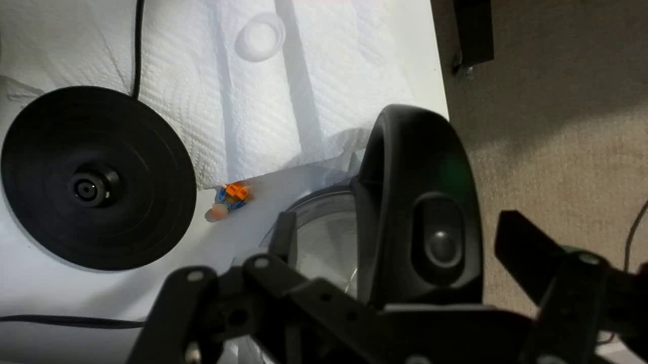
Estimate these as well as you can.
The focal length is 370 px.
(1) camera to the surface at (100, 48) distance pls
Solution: I'd estimate 27.2cm.
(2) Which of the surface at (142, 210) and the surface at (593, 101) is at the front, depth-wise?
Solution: Closer: the surface at (142, 210)
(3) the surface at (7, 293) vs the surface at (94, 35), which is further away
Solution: It would be the surface at (7, 293).
